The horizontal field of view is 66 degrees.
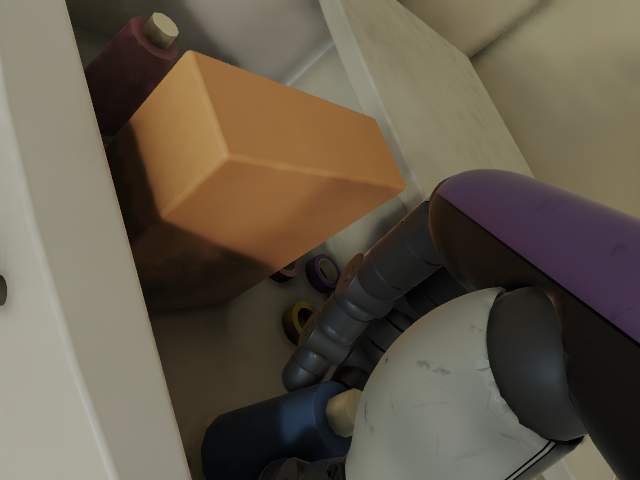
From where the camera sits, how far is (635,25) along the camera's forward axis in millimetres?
755

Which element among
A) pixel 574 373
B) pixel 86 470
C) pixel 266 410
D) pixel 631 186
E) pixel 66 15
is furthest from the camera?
pixel 631 186

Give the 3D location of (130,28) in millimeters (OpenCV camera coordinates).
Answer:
(-138, -154, 358)

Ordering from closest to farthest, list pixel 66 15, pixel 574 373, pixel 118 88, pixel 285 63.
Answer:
pixel 574 373
pixel 66 15
pixel 118 88
pixel 285 63

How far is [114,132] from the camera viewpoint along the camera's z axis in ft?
1.354

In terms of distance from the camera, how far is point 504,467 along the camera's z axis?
0.405 ft

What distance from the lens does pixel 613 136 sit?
75.6 centimetres

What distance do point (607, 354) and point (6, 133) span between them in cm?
20.1

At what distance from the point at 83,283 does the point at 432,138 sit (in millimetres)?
362

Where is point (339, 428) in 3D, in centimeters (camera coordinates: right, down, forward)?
(1.0, 9.7, 25.3)

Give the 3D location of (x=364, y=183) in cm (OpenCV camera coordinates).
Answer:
(2.6, -3.3, 28.9)

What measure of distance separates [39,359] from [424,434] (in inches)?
5.17

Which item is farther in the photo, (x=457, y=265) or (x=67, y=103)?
(x=67, y=103)

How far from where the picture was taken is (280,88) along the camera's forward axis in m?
0.263

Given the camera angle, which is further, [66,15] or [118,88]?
[118,88]

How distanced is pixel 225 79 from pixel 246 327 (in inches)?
10.30

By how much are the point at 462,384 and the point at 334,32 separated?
39.9 centimetres

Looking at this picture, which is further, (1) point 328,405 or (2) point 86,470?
(1) point 328,405

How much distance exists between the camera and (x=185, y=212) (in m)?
0.237

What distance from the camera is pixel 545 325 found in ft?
0.383

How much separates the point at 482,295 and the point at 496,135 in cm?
60.4

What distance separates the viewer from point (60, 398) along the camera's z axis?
6.44 inches

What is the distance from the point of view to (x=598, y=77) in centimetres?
78.0
